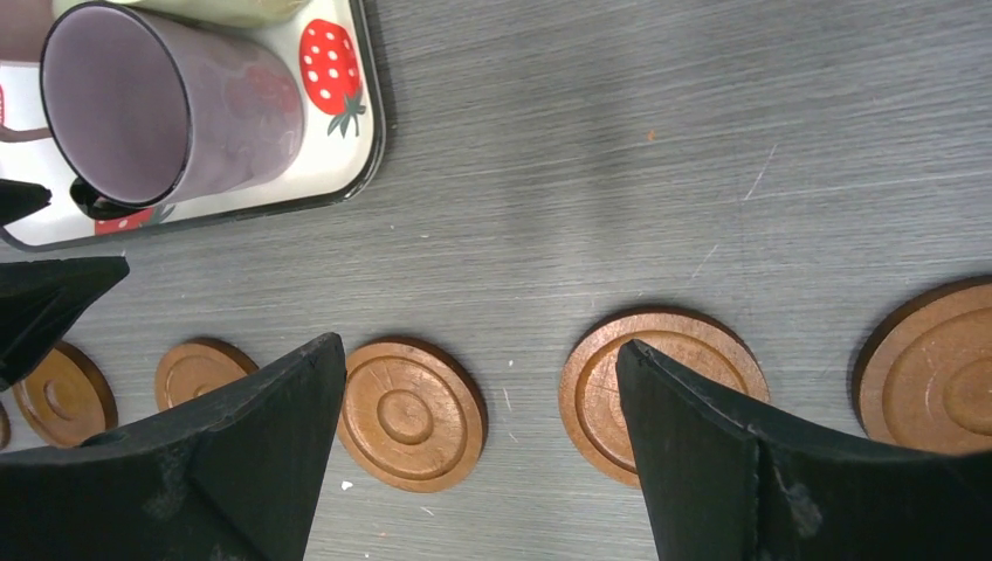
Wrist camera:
In the pointing direction, the distance still to close between the jaws and the coaster at (x=411, y=426) is 6.2cm.
Relative to the gripper, the coaster at (x=411, y=426) is on the left.
